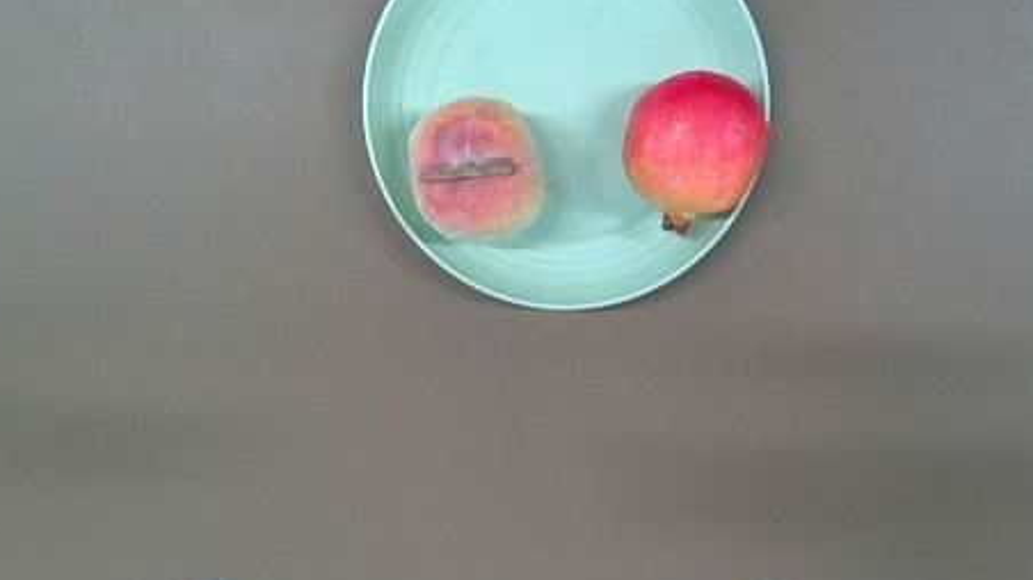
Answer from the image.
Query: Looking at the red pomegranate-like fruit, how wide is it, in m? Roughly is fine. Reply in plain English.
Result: The red pomegranate-like fruit has a width of 0.07 meters.
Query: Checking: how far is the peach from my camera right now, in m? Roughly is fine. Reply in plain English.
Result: Along the camera's viewing axis, the peach is 0.44 meters out.
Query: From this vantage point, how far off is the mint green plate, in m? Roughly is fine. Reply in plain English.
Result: The depth of the mint green plate is 0.50 meters.
